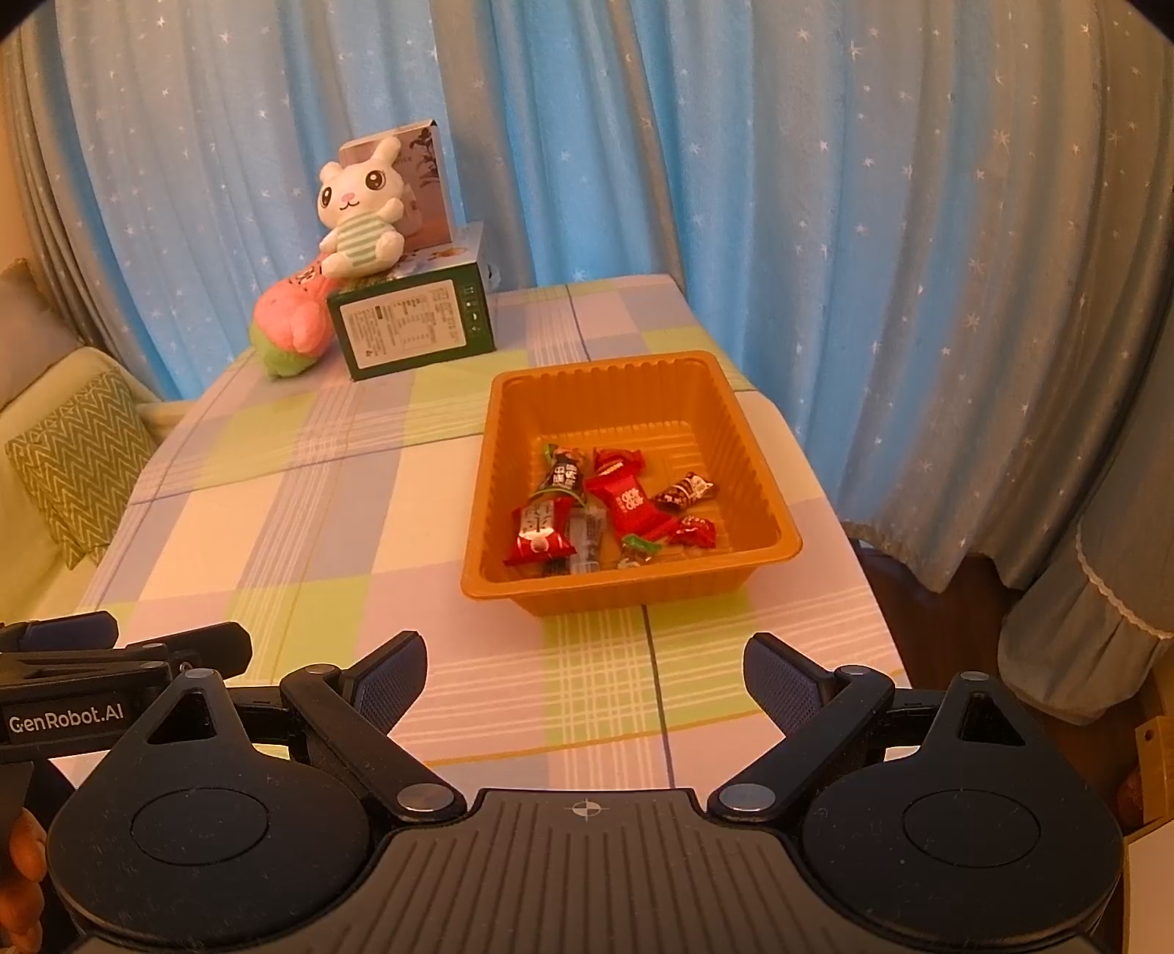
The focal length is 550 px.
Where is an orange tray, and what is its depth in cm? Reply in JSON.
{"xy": [674, 409], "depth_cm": 53.4}
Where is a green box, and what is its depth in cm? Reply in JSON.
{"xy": [422, 312], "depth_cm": 64.5}
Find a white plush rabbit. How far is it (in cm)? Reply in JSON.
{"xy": [360, 200], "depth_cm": 57.4}
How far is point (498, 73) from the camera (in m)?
0.657
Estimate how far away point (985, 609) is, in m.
1.132
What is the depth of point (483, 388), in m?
0.631
